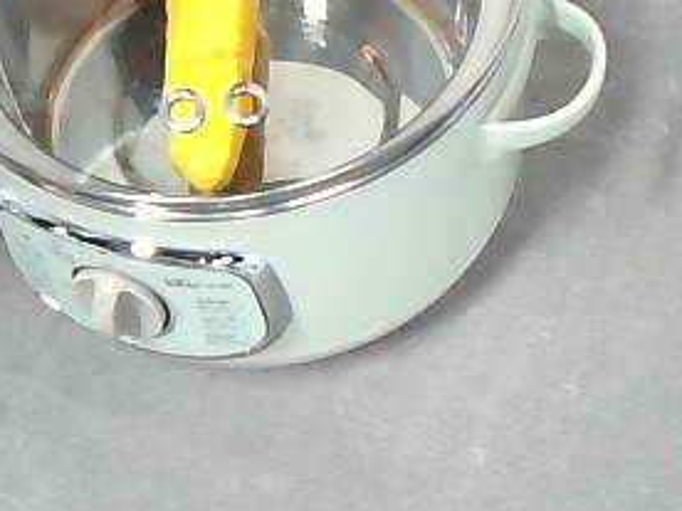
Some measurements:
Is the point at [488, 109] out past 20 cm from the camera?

Yep.

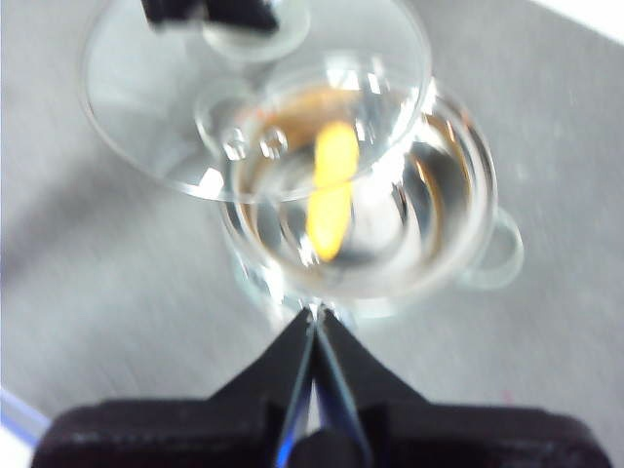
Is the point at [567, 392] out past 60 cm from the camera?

Nope.

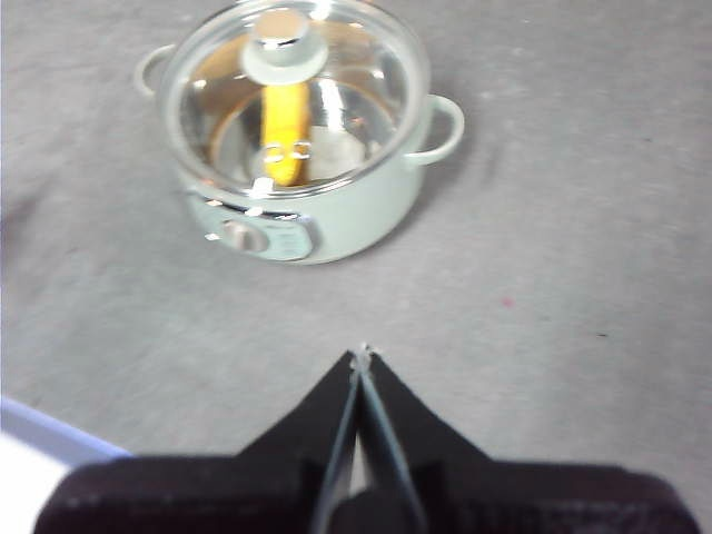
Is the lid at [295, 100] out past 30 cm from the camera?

Yep.

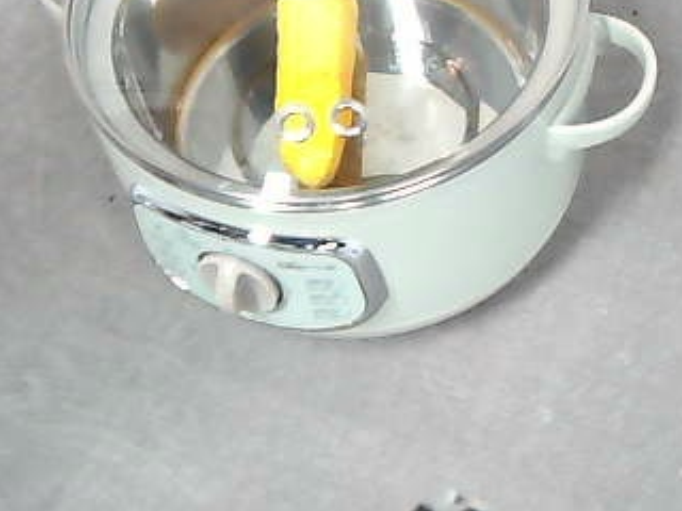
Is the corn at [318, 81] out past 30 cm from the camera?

Yep.

